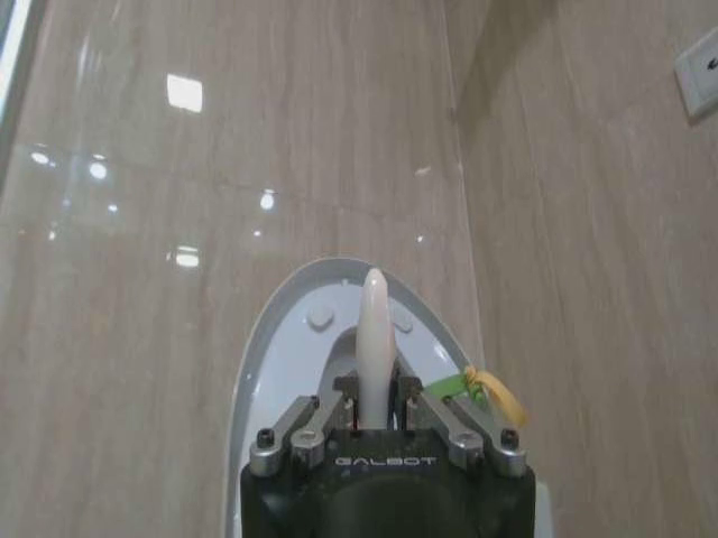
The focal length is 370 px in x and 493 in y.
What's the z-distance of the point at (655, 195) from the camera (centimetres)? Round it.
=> 67
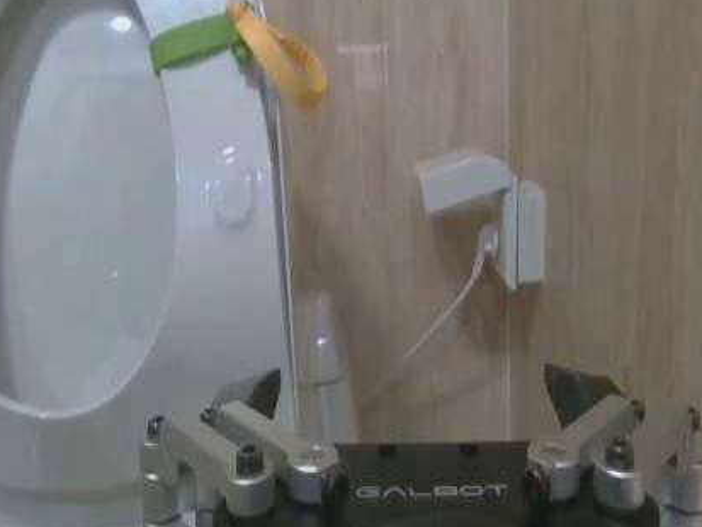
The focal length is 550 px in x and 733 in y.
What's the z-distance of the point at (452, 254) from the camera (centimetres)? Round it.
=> 84
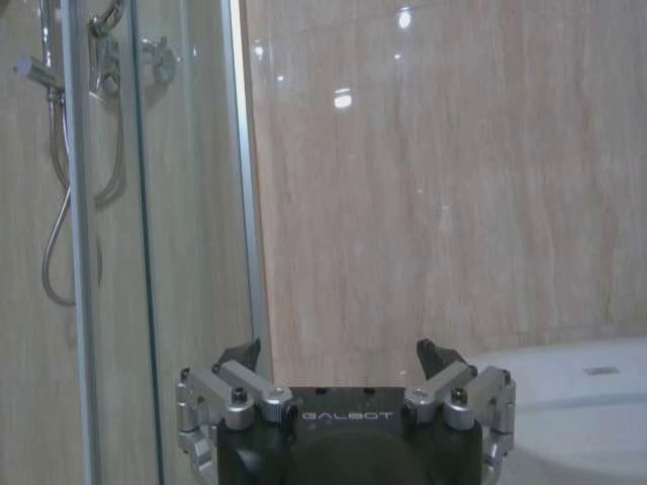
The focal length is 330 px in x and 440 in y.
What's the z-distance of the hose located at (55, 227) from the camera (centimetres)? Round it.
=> 88
